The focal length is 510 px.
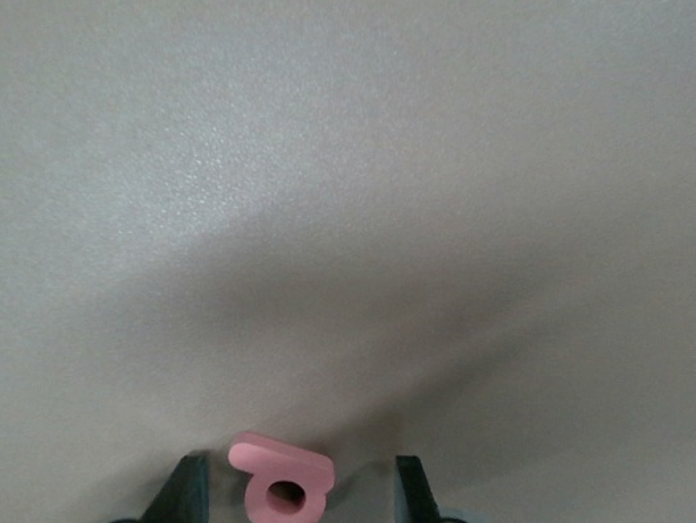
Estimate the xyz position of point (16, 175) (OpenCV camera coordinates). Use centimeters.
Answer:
(-9.3, -2.4, 14.1)

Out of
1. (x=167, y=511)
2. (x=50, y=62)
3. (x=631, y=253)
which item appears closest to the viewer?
(x=167, y=511)

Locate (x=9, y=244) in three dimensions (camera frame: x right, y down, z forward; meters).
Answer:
(-0.096, -0.005, 0.142)

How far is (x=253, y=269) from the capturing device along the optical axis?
149 mm

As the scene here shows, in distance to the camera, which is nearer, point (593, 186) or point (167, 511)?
point (167, 511)

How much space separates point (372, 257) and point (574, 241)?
6.3 centimetres

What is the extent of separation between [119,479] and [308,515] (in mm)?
58

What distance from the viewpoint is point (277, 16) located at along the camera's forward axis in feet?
0.479

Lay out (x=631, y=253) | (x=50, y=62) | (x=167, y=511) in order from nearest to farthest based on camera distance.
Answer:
(x=167, y=511)
(x=50, y=62)
(x=631, y=253)

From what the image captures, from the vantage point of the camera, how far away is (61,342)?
0.145 m

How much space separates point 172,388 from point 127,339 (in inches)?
0.77

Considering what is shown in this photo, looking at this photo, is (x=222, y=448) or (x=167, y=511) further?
(x=222, y=448)

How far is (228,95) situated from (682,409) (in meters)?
0.172

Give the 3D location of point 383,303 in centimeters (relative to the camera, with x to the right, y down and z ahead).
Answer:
(1.0, 1.3, 15.4)

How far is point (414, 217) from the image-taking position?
0.153m

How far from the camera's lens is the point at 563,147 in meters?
0.157

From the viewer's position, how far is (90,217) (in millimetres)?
144

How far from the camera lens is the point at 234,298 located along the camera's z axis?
0.149 metres

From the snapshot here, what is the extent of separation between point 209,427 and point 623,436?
0.432 ft

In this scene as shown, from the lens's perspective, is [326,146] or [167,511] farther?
[326,146]

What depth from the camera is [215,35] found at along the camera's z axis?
145mm

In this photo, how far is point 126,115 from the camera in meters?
0.143

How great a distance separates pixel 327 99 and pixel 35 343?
0.110 m
